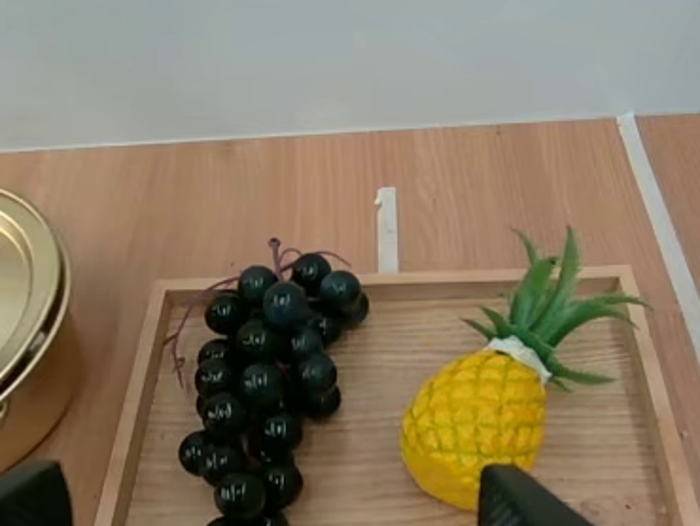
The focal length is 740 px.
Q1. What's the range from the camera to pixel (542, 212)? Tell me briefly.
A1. I'd estimate 44.8 cm.

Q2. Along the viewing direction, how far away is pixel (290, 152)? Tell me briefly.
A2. The depth is 50.7 cm.

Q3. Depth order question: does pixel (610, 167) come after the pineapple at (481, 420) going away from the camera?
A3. Yes.

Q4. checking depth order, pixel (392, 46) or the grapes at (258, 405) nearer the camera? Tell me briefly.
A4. The grapes at (258, 405) is closer to the camera.

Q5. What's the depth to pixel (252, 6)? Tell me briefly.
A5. The camera is 44.4 cm from pixel (252, 6).

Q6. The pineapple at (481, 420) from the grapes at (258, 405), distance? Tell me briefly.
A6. approx 9.8 cm

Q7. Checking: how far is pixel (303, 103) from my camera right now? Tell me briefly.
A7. Looks like 49.8 cm.

